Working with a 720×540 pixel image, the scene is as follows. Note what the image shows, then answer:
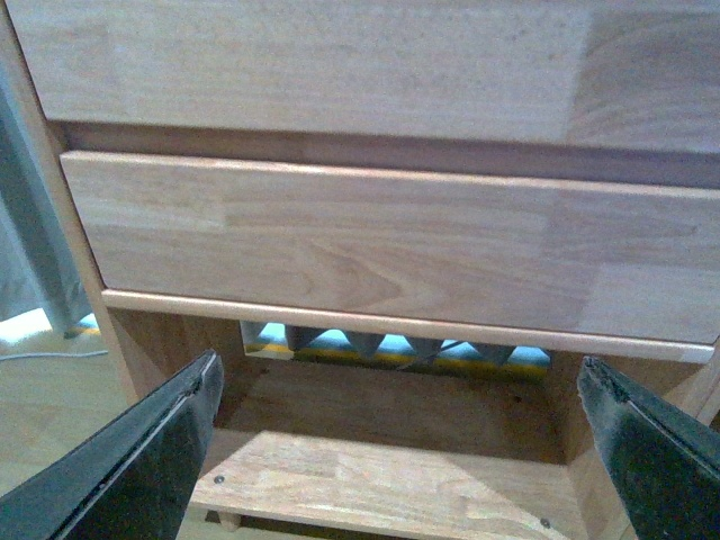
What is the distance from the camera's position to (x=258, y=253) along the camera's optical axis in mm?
380

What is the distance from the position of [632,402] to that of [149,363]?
521 millimetres

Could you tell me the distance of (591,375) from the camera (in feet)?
0.325

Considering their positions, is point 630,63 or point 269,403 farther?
point 269,403

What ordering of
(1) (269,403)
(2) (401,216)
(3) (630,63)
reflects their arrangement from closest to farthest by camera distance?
(3) (630,63) < (2) (401,216) < (1) (269,403)

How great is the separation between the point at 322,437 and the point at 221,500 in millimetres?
176

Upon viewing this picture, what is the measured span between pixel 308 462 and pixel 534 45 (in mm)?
617

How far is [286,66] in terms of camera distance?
0.294m

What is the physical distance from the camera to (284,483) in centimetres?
65.0

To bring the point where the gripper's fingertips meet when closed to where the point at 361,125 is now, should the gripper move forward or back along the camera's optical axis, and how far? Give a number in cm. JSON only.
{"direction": "forward", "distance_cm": 20.7}

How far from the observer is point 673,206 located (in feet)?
1.025

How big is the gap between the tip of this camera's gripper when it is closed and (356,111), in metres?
0.243

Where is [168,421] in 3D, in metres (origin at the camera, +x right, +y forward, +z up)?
(-0.033, 0.078, -0.025)

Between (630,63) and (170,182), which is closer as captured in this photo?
(630,63)

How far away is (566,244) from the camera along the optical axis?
13.43 inches

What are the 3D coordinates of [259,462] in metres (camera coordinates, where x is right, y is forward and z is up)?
(-0.152, 0.679, -0.283)

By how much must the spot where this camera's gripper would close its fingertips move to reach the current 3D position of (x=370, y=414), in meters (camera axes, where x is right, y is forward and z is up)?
(0.010, 0.668, -0.216)

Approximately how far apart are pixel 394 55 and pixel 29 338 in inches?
47.49

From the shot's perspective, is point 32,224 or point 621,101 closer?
point 621,101

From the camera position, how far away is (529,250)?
347mm

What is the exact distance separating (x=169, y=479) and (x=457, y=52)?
281 millimetres

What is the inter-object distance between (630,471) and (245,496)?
0.647 meters

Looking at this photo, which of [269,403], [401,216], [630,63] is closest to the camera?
[630,63]

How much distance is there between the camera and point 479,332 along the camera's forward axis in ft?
1.293

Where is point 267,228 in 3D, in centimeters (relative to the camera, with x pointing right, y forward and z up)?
(-7.5, 36.6, 3.9)

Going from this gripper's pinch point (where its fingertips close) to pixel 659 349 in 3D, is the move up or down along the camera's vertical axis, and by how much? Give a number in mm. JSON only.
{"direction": "down", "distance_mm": 41}

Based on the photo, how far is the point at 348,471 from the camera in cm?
66.8
